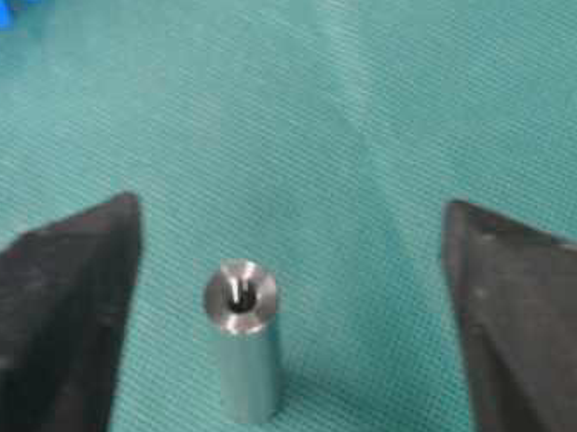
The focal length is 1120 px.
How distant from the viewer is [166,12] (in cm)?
24.9

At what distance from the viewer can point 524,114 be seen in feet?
0.77

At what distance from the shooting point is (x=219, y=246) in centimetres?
22.2

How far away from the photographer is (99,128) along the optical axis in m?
0.23

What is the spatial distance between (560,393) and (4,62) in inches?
6.48

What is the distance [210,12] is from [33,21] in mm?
39

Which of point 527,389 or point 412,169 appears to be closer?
point 527,389

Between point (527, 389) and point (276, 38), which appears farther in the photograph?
point (276, 38)

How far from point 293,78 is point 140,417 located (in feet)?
0.26

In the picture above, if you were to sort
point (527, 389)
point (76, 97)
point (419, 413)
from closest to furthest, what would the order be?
point (527, 389) < point (419, 413) < point (76, 97)

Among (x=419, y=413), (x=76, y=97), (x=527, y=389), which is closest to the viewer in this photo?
(x=527, y=389)

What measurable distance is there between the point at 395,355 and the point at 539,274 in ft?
0.30

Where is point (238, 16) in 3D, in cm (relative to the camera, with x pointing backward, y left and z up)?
(-24.8, 1.1, 4.4)

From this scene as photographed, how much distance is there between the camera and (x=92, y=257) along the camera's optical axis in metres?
0.13

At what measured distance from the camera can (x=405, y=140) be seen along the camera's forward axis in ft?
0.76

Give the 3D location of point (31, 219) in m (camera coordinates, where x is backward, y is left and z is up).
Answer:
(-0.226, 0.052, -0.001)

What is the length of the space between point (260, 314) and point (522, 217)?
0.08 metres

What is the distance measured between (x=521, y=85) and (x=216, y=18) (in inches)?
2.69

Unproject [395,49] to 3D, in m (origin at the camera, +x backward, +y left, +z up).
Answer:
(-0.243, -0.023, 0.036)

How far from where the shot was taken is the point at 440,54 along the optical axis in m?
0.24

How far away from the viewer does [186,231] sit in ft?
0.74

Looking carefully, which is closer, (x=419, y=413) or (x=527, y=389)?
(x=527, y=389)

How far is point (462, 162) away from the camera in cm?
23.0
